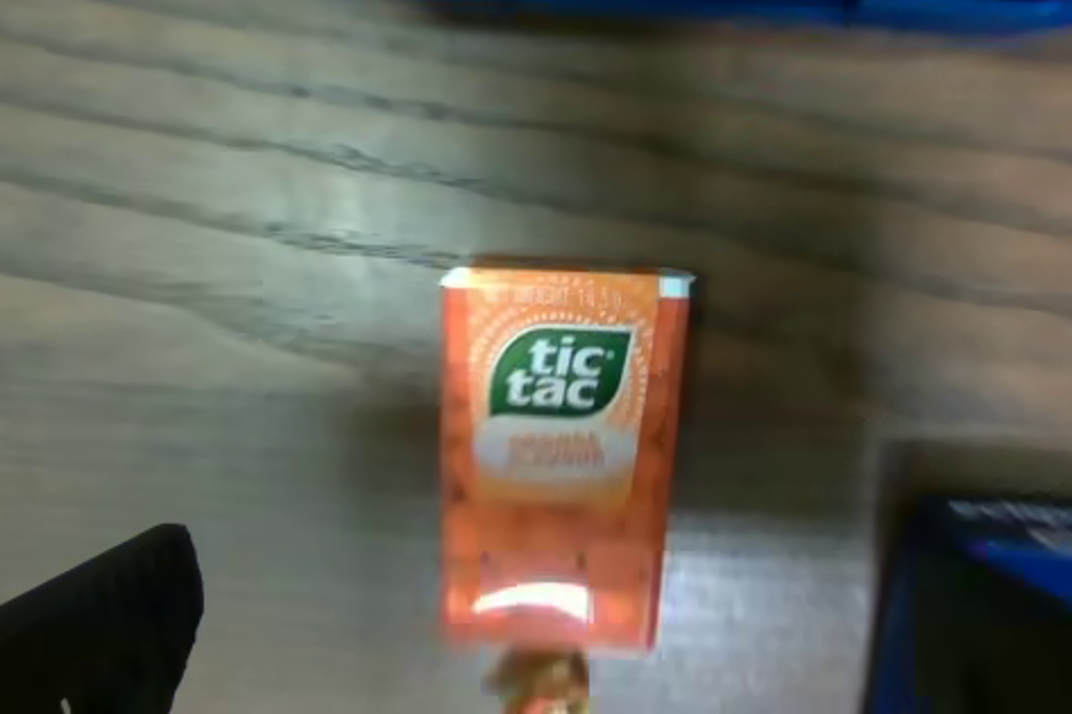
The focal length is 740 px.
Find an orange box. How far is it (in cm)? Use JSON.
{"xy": [565, 336], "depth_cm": 11.3}
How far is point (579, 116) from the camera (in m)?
0.122
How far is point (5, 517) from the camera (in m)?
0.134
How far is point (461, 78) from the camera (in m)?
0.122
